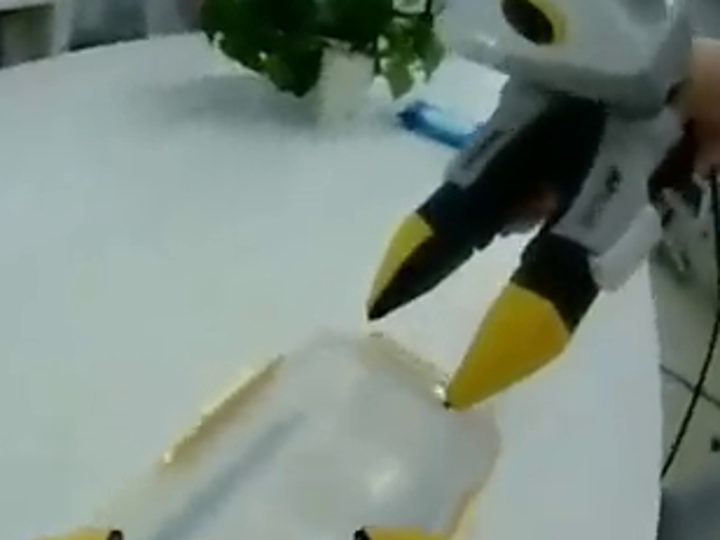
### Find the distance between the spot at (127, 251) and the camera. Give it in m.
0.363m

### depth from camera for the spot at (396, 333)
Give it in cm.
36.3cm

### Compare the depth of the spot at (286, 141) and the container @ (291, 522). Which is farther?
The spot at (286, 141)

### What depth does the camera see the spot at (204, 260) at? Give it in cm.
37.7cm

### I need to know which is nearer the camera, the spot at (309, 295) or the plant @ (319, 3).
The spot at (309, 295)

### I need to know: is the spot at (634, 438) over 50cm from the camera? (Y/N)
N

